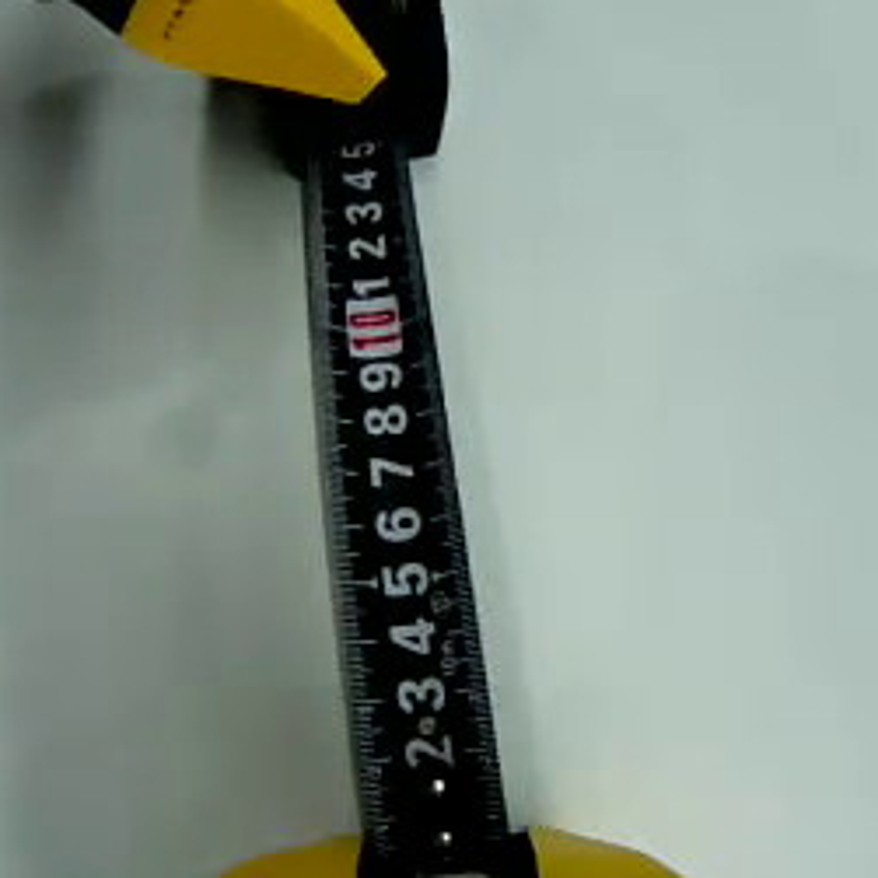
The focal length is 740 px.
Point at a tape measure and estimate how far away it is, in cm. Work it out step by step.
Position in the image: (418, 690)
Edges: (328, 521), (456, 502)
Size in pixels = sqrt((456 - 328)**2 + (521 - 502)**2) = 129 px
Actual size ~ 2.2 cm
Distance from the camera = focal length * actual size / size in pixels = 740 * 2.2 / 129 = 12.6 cm
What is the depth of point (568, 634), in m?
0.13
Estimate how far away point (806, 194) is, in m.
0.16
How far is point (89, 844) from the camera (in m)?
0.13
